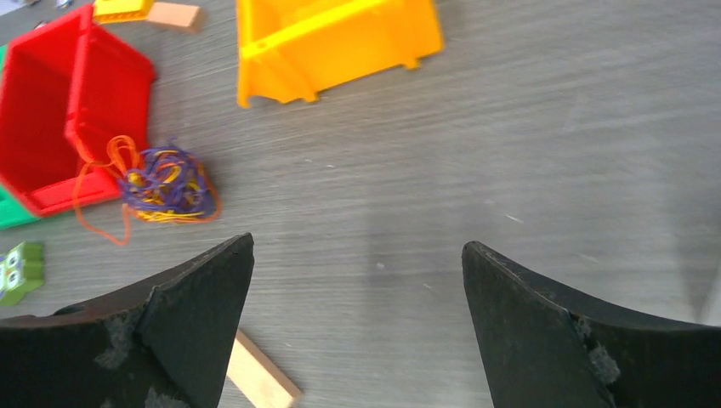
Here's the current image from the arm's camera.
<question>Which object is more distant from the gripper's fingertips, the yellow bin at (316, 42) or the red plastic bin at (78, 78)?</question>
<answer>The red plastic bin.</answer>
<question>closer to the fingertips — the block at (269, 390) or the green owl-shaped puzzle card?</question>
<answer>The block.</answer>
